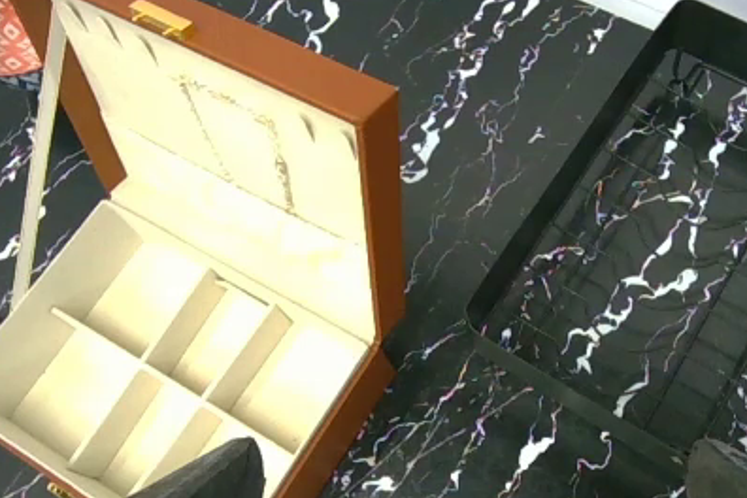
Figure out the distance from the fingertips to the wooden box at (x=219, y=306). Roughly is fine.
Answer:
430 millimeters
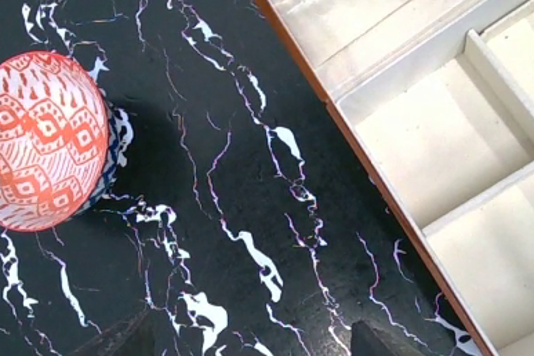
Figure out the distance from the fingertips to the wooden box at (x=493, y=86). Roughly is fine.
Answer:
234 millimeters
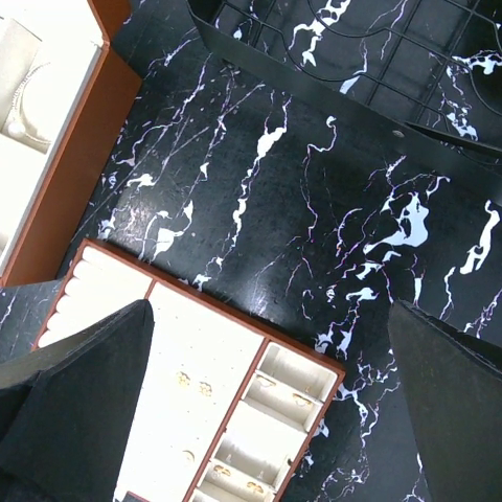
Figure out the distance from the fingertips to the black rack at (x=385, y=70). Roughly is fine.
Answer:
236 millimeters
